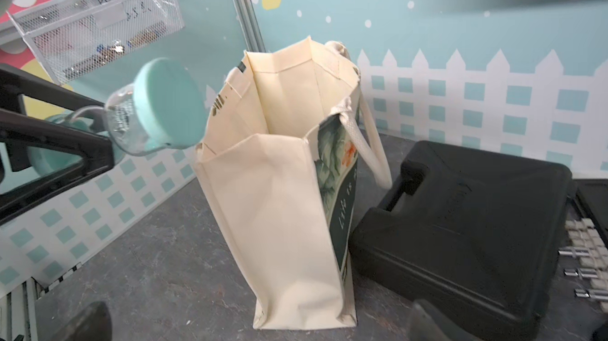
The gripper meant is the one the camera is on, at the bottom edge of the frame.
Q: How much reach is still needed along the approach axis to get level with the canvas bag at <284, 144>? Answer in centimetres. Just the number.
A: 18.4
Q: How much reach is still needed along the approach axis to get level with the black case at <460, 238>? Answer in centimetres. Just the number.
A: 21.1
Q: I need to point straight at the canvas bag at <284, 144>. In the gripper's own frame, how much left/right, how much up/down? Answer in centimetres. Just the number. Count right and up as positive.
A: 1.9, -2.8
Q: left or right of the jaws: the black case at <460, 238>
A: right
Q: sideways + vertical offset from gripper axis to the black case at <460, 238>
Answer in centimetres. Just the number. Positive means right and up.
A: 22.6, -15.1
